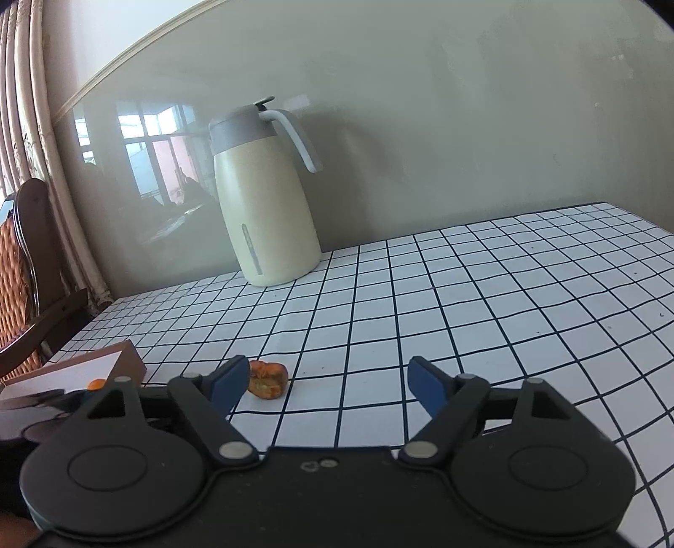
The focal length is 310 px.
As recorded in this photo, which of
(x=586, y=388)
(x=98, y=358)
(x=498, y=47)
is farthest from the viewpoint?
(x=498, y=47)

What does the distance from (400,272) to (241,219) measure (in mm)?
237

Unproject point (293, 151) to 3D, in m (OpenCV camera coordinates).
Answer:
(-0.063, -0.225, 0.487)

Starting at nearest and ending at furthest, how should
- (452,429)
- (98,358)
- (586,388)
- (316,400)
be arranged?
(452,429)
(586,388)
(316,400)
(98,358)

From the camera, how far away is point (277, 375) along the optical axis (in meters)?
0.24

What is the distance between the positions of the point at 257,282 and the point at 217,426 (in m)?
0.43

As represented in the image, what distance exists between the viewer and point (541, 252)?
1.140 ft

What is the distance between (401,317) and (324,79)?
1.379ft

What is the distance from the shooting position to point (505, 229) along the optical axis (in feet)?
1.46

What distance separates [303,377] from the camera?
269mm

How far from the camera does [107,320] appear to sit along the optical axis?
0.55m

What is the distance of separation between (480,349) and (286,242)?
310 millimetres

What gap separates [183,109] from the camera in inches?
19.68

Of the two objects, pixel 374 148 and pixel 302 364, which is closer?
pixel 302 364

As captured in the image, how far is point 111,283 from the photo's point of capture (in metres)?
0.70

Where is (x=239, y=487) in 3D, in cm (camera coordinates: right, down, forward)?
(-1.6, 3.6, 4.6)

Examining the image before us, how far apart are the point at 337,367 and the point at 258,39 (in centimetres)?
56.0

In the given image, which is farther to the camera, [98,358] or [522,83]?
[522,83]

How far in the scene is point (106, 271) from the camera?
68.9cm

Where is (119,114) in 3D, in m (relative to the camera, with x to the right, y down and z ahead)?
(-0.479, -0.388, 0.510)

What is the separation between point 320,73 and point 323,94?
41mm

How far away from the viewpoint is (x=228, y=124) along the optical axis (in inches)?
15.29
